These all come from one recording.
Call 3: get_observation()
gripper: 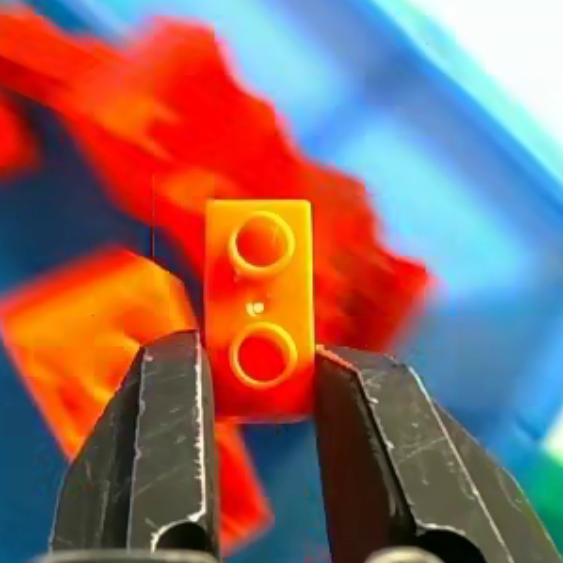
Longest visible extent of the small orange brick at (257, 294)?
1.3 inches

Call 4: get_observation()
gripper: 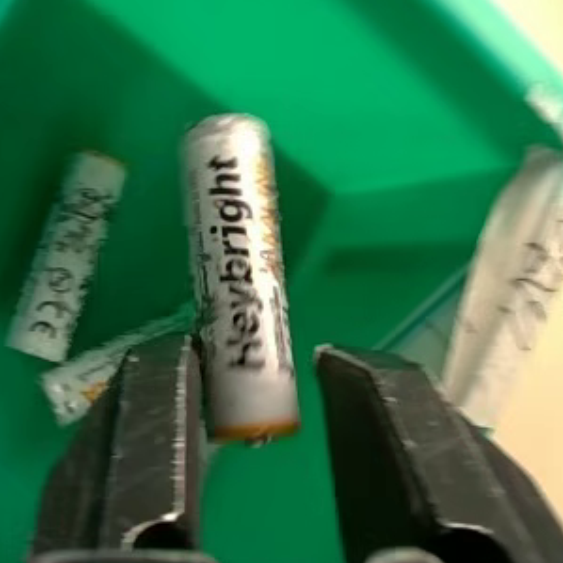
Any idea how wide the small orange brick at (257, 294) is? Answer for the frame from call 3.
0.6 inches

